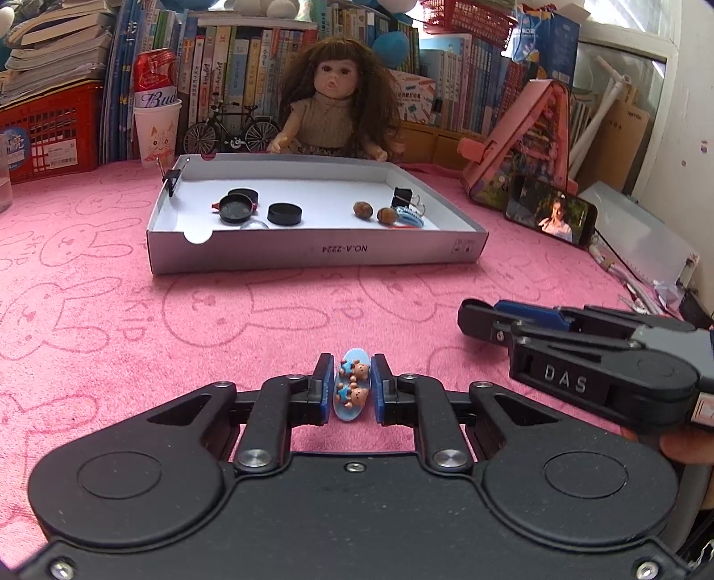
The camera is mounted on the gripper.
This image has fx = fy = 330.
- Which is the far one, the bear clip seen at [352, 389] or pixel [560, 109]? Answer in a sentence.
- It would be pixel [560, 109].
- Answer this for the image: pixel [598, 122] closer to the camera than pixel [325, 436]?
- no
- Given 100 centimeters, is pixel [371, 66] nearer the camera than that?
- yes
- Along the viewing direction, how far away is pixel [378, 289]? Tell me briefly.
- Roughly 25.4 centimeters.
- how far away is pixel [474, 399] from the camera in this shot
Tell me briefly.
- Around 9.2 centimeters.
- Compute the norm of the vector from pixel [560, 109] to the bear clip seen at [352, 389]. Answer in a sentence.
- It comes to 52.8 centimeters.
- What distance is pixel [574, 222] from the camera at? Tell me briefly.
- 45.8 centimeters or so.
